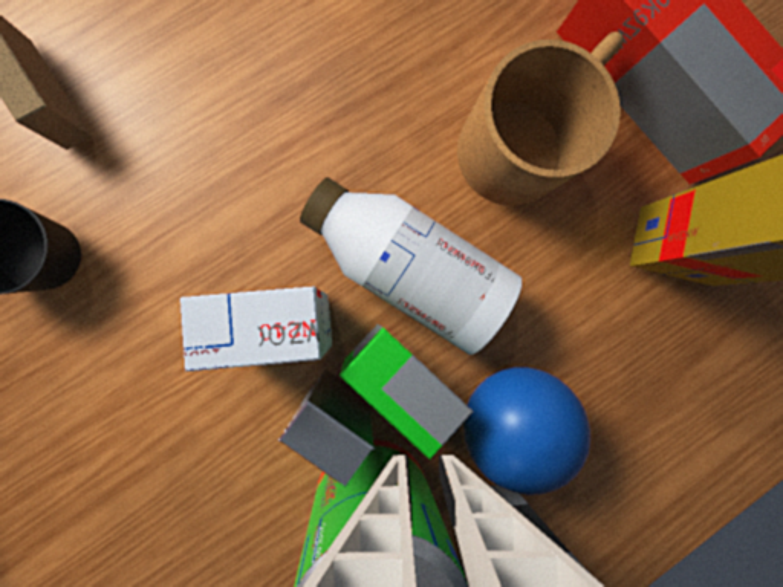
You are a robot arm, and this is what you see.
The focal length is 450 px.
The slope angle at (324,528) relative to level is 90°.
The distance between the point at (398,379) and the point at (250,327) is 7.0 cm.
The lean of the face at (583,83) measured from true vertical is 0°.
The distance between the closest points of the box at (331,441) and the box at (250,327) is 1.4 cm.
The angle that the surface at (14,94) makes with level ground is 0°.
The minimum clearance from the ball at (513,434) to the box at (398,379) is 0.9 cm.
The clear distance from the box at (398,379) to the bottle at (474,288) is 1.3 cm.
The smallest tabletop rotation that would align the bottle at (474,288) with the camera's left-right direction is 32°.
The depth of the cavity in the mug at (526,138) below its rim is 6.0 cm.
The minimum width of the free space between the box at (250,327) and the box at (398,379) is 1.2 cm.
